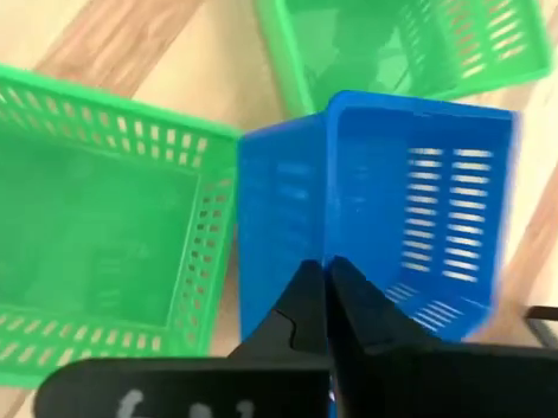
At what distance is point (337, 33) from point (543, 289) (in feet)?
0.795

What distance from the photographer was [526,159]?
0.292 metres

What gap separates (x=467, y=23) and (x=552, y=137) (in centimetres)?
12.3

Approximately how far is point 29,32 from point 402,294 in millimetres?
239

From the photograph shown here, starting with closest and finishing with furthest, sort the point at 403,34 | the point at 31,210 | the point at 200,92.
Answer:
the point at 31,210, the point at 200,92, the point at 403,34

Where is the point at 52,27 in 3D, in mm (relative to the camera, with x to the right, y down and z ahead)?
(-122, -98, 203)

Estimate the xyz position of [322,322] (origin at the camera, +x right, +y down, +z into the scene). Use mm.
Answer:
(8, 20, 68)

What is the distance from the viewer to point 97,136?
0.190 meters

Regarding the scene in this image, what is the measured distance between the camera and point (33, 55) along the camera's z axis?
0.199 m

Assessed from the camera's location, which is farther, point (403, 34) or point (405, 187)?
point (403, 34)

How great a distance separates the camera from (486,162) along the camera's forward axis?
17.3 cm

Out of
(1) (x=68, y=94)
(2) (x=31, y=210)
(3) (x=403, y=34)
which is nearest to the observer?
(1) (x=68, y=94)

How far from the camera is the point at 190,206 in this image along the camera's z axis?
21.4 centimetres

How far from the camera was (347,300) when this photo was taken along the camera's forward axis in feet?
0.256

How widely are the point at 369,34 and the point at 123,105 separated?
0.178 meters

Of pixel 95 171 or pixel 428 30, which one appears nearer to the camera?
pixel 95 171

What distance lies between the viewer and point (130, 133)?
0.596 feet

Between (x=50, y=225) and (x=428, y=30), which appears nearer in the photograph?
(x=50, y=225)

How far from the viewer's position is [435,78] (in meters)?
0.267

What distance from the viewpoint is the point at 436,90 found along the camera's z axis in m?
0.265

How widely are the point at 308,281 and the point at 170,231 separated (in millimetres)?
139

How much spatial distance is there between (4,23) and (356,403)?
9.55 inches

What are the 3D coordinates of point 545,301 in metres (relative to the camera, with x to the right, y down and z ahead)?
(0.202, 0.070, 0.288)
